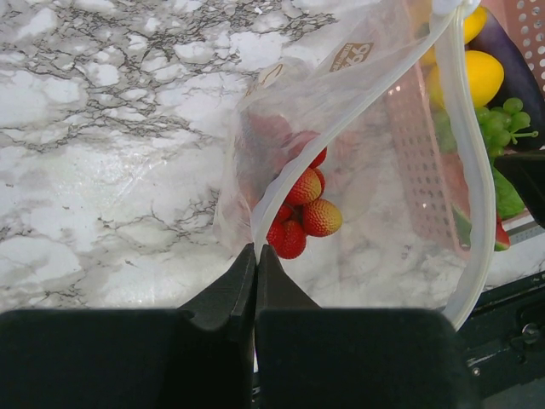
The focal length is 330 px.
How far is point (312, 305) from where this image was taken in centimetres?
8.0

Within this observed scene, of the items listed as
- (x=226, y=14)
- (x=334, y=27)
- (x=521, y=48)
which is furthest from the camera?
(x=521, y=48)

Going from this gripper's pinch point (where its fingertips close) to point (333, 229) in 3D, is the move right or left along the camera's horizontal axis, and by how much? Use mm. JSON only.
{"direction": "right", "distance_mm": 49}

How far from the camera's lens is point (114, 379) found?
0.095ft

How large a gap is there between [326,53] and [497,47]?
19.9 cm

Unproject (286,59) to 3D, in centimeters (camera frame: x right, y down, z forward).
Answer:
(1.2, -16.6, 36.9)

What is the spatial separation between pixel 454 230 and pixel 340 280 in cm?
14.1

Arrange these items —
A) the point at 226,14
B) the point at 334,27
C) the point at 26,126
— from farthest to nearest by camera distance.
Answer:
1. the point at 334,27
2. the point at 226,14
3. the point at 26,126

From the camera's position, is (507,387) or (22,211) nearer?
(22,211)

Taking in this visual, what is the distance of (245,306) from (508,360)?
1.820 feet

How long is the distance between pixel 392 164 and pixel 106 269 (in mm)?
348

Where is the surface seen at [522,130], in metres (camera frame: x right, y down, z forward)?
(0.297, -0.093, 0.396)

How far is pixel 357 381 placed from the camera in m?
0.029

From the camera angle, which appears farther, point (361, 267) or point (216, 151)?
point (361, 267)

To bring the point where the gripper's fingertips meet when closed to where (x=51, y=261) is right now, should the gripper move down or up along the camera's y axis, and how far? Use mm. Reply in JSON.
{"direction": "down", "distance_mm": 35}

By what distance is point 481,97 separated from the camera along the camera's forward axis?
1.199 ft

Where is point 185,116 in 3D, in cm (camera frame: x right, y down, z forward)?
(-9.6, -9.8, 35.3)

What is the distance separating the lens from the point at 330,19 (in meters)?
0.377

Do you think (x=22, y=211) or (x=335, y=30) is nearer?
(x=22, y=211)

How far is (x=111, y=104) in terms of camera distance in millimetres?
337

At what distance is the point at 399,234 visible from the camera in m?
0.420

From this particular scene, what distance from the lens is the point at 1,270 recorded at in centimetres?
32.9

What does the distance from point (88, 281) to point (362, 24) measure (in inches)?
16.37

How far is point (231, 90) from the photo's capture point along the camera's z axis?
1.183 ft

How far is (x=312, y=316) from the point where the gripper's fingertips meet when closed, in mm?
117

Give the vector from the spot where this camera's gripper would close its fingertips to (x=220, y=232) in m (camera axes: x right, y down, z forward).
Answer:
(-0.054, 0.007, 0.220)

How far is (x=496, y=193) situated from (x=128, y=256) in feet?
1.344
